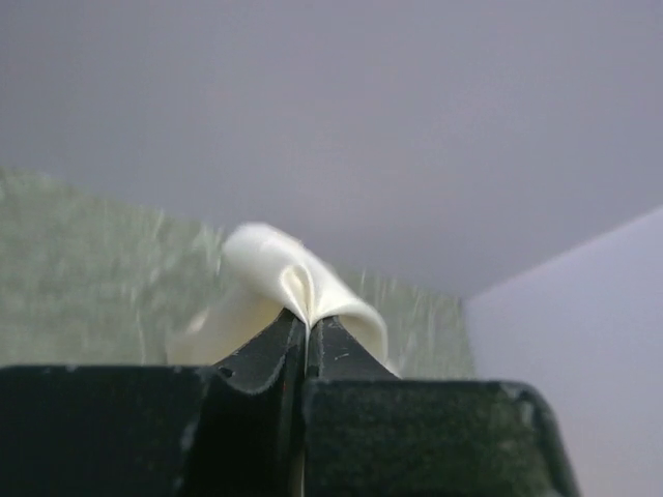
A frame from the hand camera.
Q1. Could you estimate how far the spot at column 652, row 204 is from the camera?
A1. approx. 76.5 centimetres

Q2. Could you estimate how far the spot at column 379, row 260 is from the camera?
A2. approx. 86.2 centimetres

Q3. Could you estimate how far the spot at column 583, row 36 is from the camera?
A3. approx. 46.4 centimetres

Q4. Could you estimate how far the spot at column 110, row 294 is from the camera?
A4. approx. 55.1 centimetres

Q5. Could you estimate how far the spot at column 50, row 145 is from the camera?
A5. approx. 53.4 centimetres

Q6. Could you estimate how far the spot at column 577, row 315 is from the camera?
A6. approx. 85.3 centimetres

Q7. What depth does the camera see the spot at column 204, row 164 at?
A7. approx. 58.7 centimetres

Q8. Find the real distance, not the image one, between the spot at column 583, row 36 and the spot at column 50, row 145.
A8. approx. 67.9 centimetres

